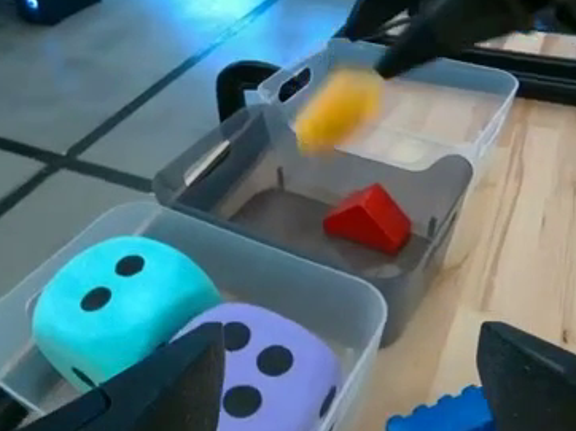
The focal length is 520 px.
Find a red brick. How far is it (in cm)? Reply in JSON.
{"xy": [368, 218], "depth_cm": 39.4}
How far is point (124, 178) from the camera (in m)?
1.946
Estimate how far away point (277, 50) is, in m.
2.657
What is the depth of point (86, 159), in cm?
205.6
